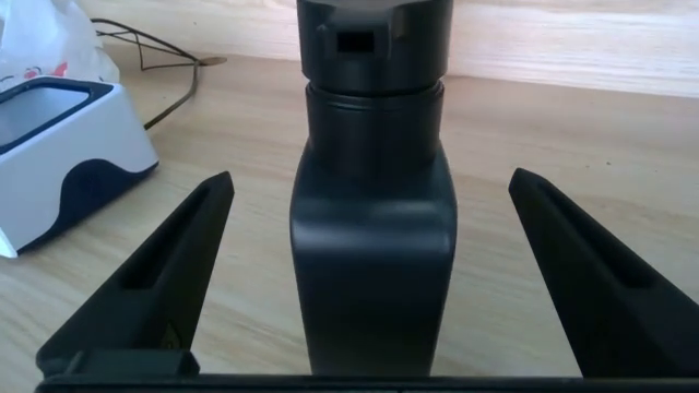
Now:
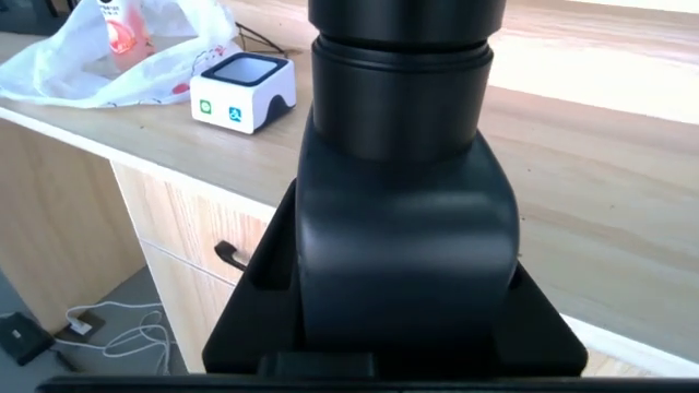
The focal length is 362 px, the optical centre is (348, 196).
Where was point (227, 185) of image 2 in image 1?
out of view
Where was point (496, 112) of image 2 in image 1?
[527, 136]
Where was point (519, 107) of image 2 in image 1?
[565, 119]
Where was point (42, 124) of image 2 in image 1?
out of view
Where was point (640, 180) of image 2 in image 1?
out of view
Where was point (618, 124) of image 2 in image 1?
out of view
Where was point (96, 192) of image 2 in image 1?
hidden
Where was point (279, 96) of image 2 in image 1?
[95, 162]
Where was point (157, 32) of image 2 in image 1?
out of view
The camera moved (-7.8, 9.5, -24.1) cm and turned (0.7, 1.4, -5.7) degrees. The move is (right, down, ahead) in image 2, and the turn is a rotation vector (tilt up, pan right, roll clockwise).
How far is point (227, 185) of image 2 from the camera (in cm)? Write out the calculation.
In image 1: out of view, so can't triangulate
Estimated depth ~ 37.0 cm
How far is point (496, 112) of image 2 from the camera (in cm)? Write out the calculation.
In image 1: (527, 136)
Lens distortion: small
Without the rotation = (527, 136) rotated by (-0.7, -1.4, 5.7) degrees = (521, 159)
Shift in y = 159 - 112 = 47 px
Pixels from centre = 159 - 196 = -37 px
Depth = (focal length * move down - pixels from centre * move ahead) / shift = (362 * 9.5 - (-37) * (-24.1)) / 47 = (3439 - 891.7) / 47 = 2547.3 / 47 = 54.2 cm
